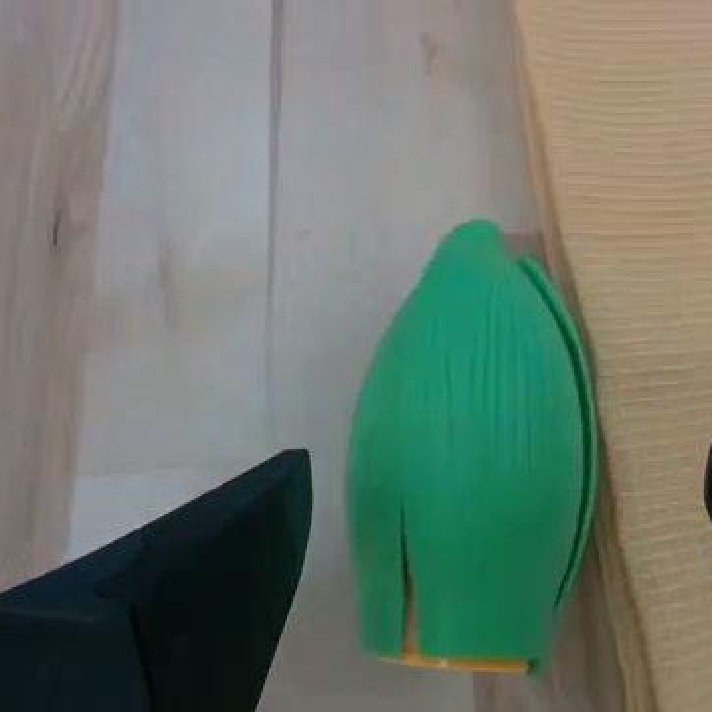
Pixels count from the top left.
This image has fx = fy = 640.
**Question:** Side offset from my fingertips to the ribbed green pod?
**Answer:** Left by 0.6 centimeters

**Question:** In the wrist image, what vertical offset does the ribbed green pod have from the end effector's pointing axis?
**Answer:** Up by 0.3 centimeters

